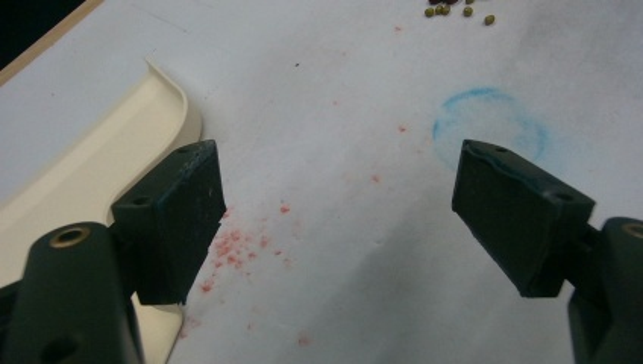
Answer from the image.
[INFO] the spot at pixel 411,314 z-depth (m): 0.122
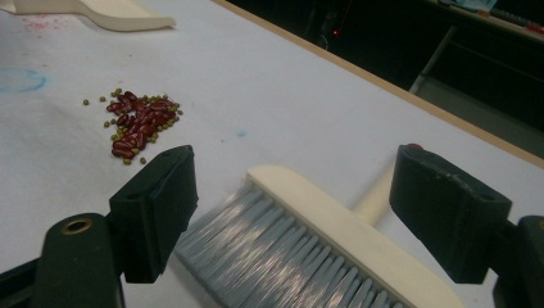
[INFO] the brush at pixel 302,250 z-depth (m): 0.175
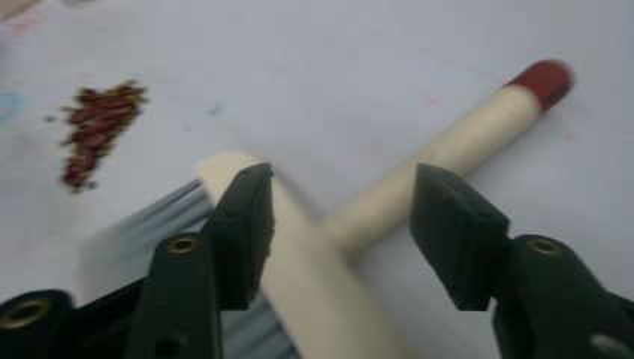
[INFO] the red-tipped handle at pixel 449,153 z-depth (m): 0.158
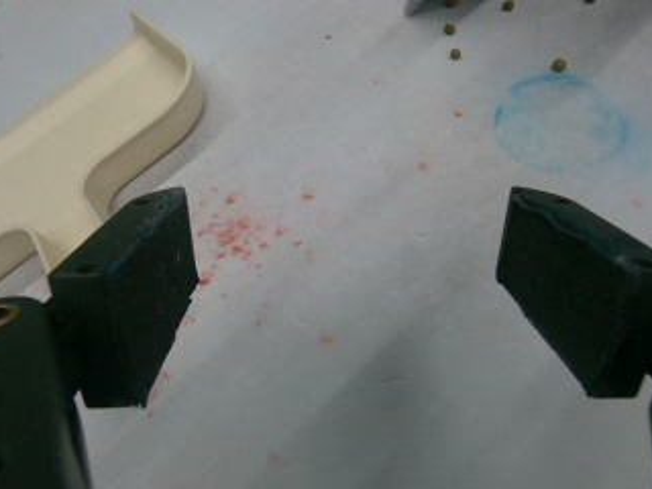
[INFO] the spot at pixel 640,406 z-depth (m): 0.115
